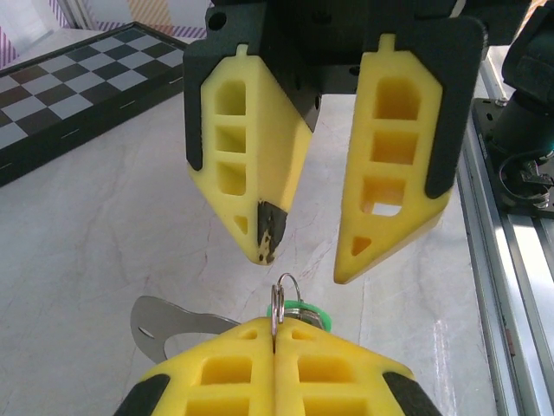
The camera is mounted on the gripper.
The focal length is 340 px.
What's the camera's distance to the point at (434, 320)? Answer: I'd say 269 mm.
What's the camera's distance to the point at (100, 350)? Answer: I'd say 259 mm.
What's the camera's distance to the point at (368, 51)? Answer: I'd say 81 mm.
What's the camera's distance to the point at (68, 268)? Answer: I'd say 308 mm.
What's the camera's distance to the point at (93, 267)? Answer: I'd say 308 mm.
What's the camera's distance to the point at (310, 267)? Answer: I'd say 303 mm.
